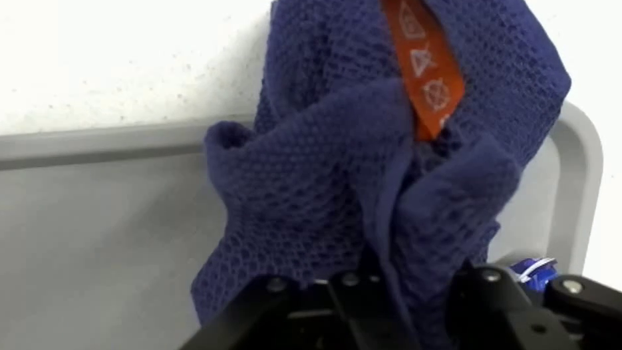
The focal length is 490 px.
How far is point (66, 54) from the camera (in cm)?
23.2
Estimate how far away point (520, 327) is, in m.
0.098
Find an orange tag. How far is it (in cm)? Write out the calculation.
Location: (433, 79)
Edge pixels: (399, 63), (449, 50)
Size in pixels = sqrt((449 - 399)^2 + (63 - 50)^2) = 52 px
True size: about 1.6 cm
Depth = focal length * true size / size in pixels = 490 * 1.6 / 52 = 15.1 cm
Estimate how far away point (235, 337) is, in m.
0.102
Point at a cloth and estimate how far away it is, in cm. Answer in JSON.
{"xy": [329, 182], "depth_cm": 14.4}
